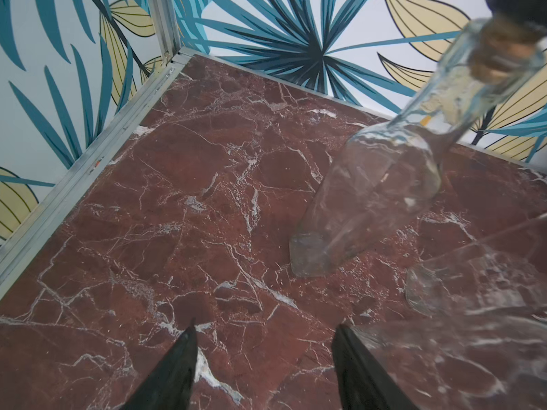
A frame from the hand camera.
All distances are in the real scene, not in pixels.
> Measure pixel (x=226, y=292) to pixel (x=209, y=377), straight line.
80 mm
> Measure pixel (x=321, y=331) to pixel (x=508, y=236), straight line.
347 mm
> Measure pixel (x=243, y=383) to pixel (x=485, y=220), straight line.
431 mm
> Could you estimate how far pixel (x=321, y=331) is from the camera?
276 mm
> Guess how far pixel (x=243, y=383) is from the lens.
242 mm
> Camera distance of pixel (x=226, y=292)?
278 mm
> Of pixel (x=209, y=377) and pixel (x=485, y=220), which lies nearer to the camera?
pixel (x=209, y=377)
